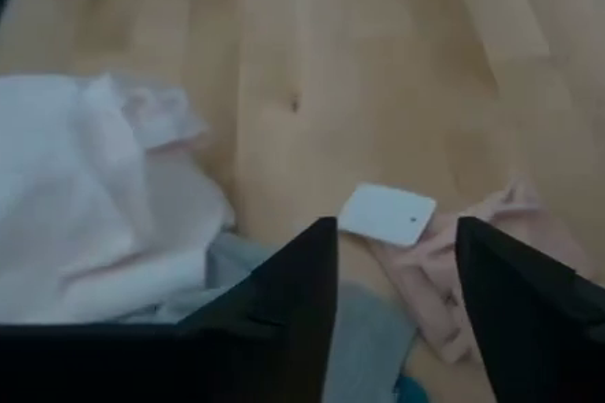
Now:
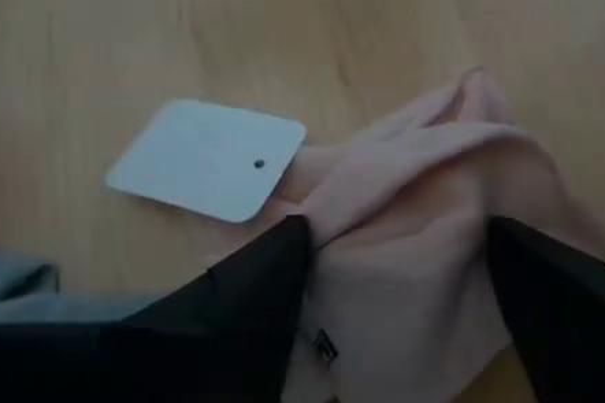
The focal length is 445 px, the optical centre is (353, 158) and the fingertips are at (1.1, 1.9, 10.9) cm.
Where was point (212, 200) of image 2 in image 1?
[397, 237]
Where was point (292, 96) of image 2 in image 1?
[426, 186]
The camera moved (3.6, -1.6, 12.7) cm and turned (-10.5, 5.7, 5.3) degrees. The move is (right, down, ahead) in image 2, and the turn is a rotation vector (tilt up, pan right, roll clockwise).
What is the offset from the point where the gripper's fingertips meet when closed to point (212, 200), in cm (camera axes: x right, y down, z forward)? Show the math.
In image 1: (397, 237)
Lens distortion: small
Without the rotation = (397, 237) rotated by (10.5, -5.7, -5.3) degrees = (355, 152)
Disparity in x = 355 - 212 = 143 px
Pixels from centre = 355 - 353 = 2 px
Depth = (focal length × move right - pixels from centre × move ahead) / disparity = (445 × 3.6 - 2 × 12.7) / 143 = (1602 - 25.4) / 143 = 1576.6 / 143 = 11.0 cm
Right of the camera = (x - centre x) × depth / focal length = (212 - 353) × 11.0 / 445 = -3.5 cm
Down from the camera = (y - centre y) × depth / focal length = (200 - 158) × 11.0 / 445 = 1.0 cm
From the fingertips = (right, down, depth) - fingertips = (-3.5, 1.0, 11.0) - (1.1, 1.9, 10.9) = (-4.6, -0.9, 0.1) cm
Between the fingers? maybe
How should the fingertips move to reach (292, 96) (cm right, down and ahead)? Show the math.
In image 1: (426, 186)
Lens distortion: small
Without the rotation = (426, 186) rotated by (10.5, -5.7, -5.3) degrees = (380, 100)
Disparity in x = 380 - 292 = 88 px
Pixels from centre = 380 - 353 = 27 px
Depth = (focal length × move right - pixels from centre × move ahead) / disparity = (445 × 3.6 - 27 × 12.7) / 88 = (1602 - 342.9) / 88 = 1259.1 / 88 = 14.3 cm
Right of the camera = (x - centre x) × depth / focal length = (292 - 353) × 14.3 / 445 = -2.0 cm
Down from the camera = (y - centre y) × depth / focal length = (96 - 158) × 14.3 / 445 = -2.0 cm
From the fingertips = (right, down, depth) - fingertips = (-2.0, -2.0, 14.3) - (1.1, 1.9, 10.9) = (-3.1, -3.9, 3.4) cm
Between the fingers? no
